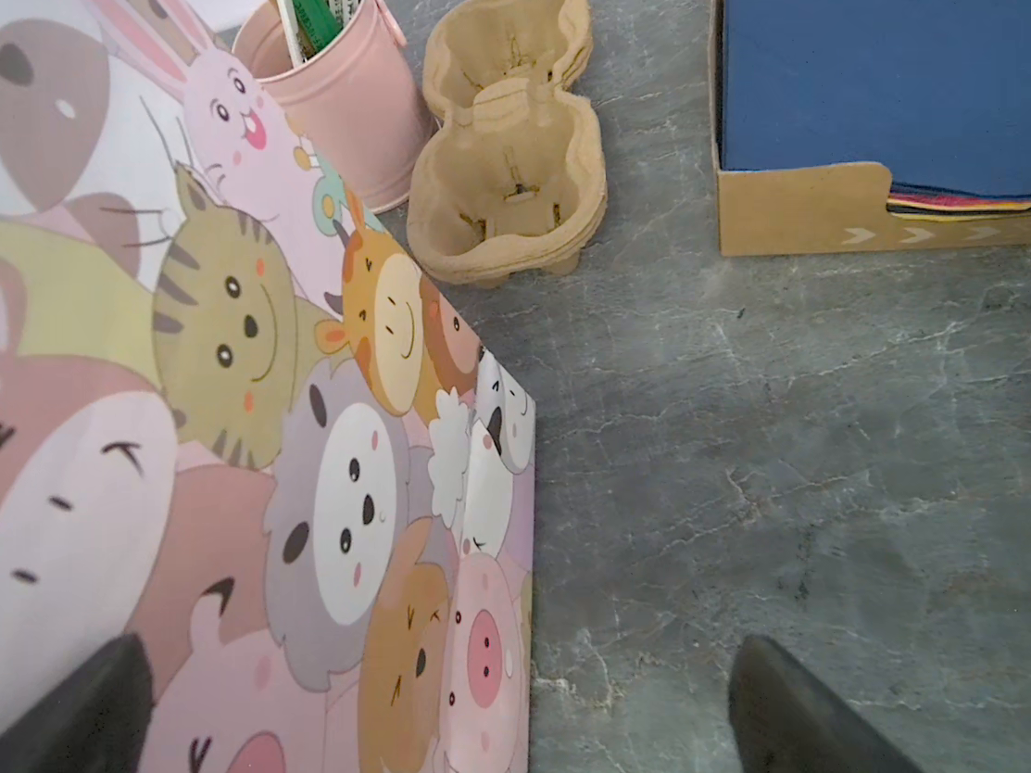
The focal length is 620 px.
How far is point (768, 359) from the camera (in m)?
0.279
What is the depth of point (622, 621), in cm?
25.4
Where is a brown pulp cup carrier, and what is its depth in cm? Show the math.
Pixel: (511, 169)
Edge pixels: (432, 137), (597, 121)
Size in the image = sqrt((597 - 432)**2 + (137 - 121)**2) = 166 px
Actual size ~ 9.5 cm
Depth = focal length * actual size / size in the image = 620 * 9.5 / 166 = 35.5 cm
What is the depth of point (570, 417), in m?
0.304
